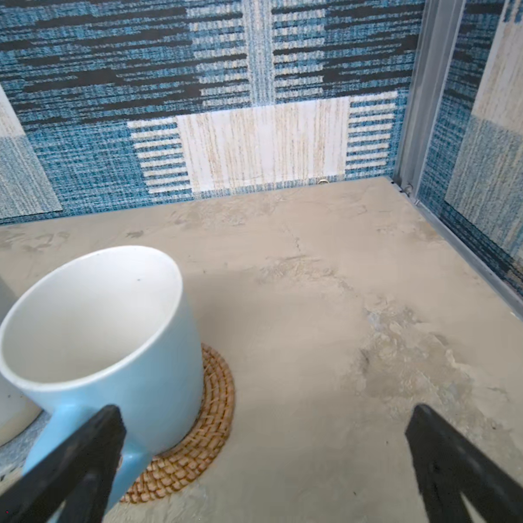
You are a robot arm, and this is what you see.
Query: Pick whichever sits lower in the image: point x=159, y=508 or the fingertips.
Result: point x=159, y=508
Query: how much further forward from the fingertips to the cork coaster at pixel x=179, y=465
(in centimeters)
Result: approx. 5 cm
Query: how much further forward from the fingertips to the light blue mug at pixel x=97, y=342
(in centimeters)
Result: approx. 8 cm
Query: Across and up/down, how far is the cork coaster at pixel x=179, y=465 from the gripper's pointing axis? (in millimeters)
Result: left 52 mm / down 102 mm
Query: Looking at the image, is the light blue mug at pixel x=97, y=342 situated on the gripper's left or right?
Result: left
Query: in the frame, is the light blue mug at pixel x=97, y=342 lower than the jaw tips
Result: no
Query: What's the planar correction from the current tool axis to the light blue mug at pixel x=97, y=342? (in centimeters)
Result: left 10 cm / down 4 cm
